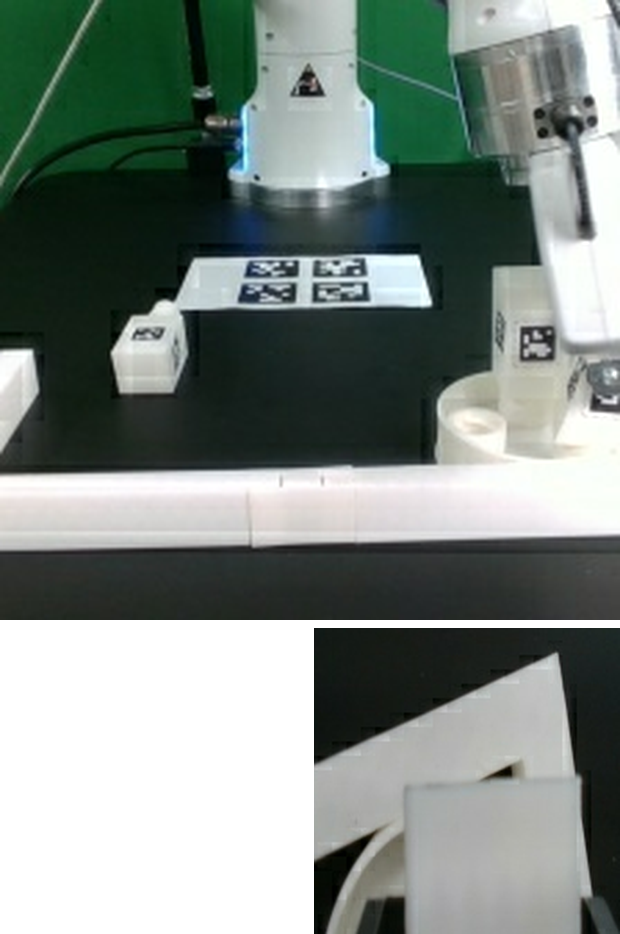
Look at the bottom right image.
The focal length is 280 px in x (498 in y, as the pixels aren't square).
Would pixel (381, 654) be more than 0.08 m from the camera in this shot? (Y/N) Y.
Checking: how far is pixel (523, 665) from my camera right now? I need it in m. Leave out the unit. 0.144
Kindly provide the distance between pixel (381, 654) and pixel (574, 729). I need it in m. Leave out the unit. 0.100
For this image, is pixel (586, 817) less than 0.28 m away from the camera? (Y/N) Y.
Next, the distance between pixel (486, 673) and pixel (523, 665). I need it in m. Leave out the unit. 0.019
